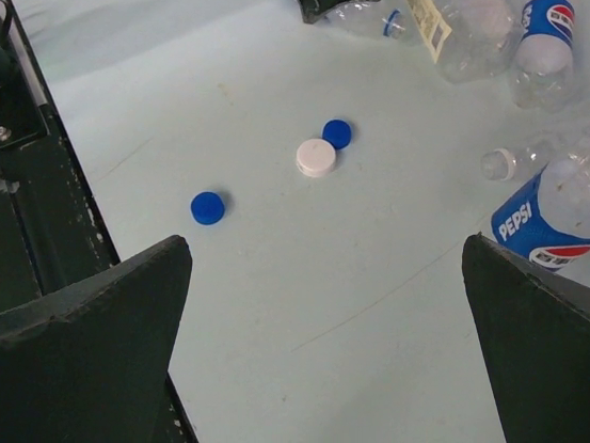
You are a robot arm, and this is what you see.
If the goal is to move the gripper away from the white cap near <315, 157>, is the correct sideways direction left or right?
=> Right.
Would the blue bottle cap near <337, 128> be close enough for the gripper fingertips to reach if they can move at most 14cm in a straight line? (Y/N)
=> N.
